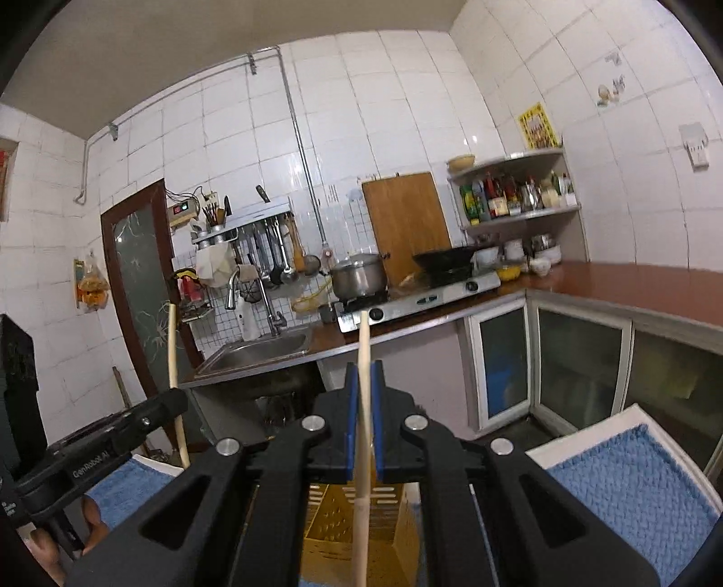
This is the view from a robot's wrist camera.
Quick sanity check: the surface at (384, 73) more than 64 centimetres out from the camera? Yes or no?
yes
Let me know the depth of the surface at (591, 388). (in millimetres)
736 millimetres
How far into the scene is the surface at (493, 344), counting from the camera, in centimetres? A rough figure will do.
107 centimetres
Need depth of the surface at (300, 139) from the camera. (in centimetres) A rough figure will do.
141 centimetres
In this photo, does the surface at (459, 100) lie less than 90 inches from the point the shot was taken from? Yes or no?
yes
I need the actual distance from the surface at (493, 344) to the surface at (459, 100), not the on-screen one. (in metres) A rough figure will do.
1.63 metres
